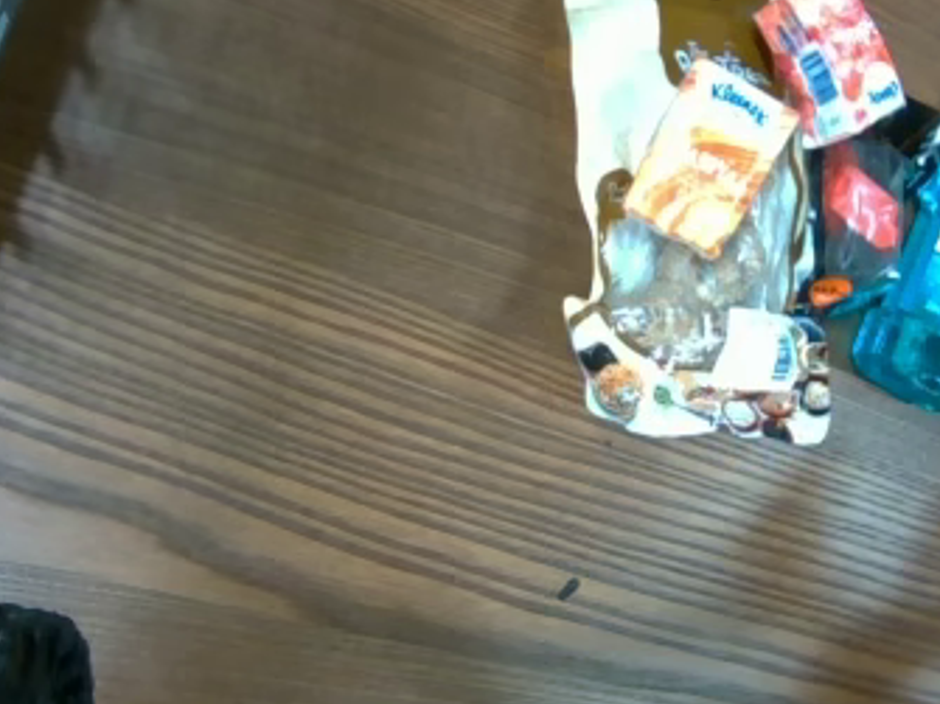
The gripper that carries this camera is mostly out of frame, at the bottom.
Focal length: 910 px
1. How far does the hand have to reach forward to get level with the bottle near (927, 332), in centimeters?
Still 35 centimeters.
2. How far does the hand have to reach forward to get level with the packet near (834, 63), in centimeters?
Still 36 centimeters.
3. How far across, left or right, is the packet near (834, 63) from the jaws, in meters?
My estimate is 0.13 meters to the right.
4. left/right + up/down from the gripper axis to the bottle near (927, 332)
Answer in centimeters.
Shift 19 centimeters to the right and 12 centimeters down.
